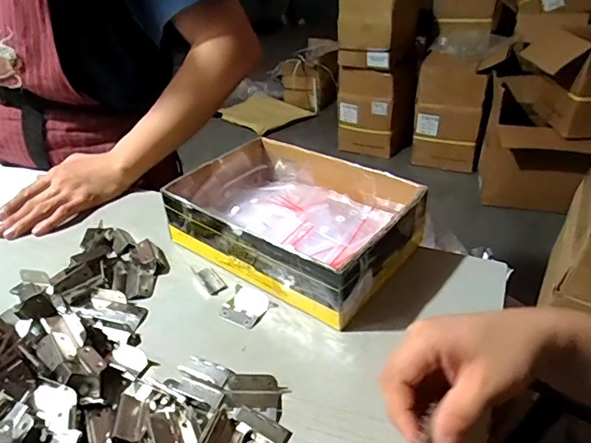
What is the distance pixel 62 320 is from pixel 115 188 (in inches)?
10.06

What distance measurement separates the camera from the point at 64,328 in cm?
43.1

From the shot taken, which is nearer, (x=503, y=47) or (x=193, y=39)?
(x=193, y=39)

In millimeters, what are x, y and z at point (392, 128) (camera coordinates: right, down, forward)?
(453, -436, 2203)

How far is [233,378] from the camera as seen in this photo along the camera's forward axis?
402 millimetres

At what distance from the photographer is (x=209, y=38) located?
1.987 feet

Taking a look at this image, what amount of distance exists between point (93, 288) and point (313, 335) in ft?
0.759

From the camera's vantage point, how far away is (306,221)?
52.4 cm

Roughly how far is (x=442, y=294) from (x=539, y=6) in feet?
6.022

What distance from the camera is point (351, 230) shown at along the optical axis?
51.0cm

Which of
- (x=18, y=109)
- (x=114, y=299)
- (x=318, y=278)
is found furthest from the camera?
(x=18, y=109)

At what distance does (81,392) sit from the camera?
38.7 cm

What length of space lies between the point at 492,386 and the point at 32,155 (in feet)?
2.232

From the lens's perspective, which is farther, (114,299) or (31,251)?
(31,251)

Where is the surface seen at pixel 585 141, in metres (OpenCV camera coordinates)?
(0.987, -0.273, 1.605)

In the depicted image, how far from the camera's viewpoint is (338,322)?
441 millimetres

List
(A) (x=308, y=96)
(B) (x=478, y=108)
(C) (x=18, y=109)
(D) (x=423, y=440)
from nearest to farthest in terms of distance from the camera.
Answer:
(D) (x=423, y=440) < (C) (x=18, y=109) < (B) (x=478, y=108) < (A) (x=308, y=96)

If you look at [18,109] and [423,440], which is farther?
[18,109]

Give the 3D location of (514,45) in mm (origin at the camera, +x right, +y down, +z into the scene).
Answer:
(915, -737, 1969)

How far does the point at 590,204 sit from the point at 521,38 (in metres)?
1.618

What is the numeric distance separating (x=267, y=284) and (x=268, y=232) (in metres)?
0.066

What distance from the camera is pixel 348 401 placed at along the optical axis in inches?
15.16

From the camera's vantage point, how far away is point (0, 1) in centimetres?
59.9
